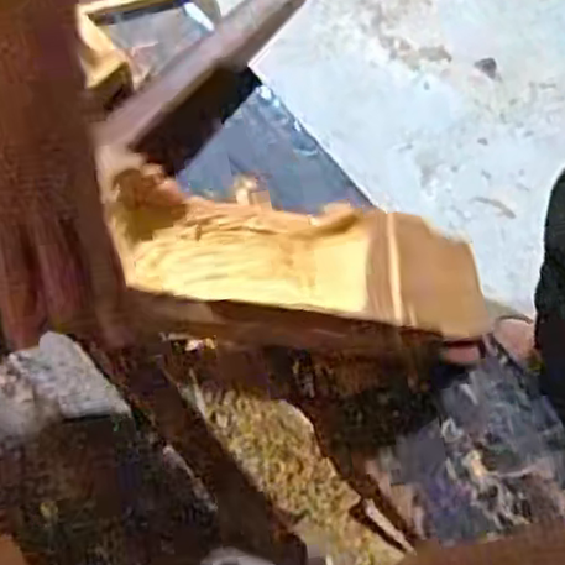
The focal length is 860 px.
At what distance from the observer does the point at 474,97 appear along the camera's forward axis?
1.314 meters

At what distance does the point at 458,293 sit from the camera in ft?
1.871

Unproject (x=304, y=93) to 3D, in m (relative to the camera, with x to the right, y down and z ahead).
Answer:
(0.035, -0.295, 1.335)

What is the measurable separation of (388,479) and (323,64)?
0.885 metres

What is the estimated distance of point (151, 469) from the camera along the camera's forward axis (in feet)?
1.994

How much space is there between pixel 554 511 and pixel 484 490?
0.047 metres

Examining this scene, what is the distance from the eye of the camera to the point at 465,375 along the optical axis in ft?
1.951

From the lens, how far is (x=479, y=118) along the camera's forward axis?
4.312 feet

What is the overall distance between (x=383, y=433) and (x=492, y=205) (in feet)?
2.576

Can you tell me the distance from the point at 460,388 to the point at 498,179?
0.776 m

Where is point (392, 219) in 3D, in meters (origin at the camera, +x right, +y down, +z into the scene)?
(0.071, -0.041, 0.553)

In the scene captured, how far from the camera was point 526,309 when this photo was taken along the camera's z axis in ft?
4.074

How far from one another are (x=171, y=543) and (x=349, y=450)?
135 mm

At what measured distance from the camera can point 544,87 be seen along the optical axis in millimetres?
1315

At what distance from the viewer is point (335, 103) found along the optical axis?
1330 millimetres

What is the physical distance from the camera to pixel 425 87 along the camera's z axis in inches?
51.89

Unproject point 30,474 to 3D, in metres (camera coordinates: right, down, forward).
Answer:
(-0.172, 0.130, 0.596)

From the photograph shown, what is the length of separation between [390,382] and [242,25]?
278 mm
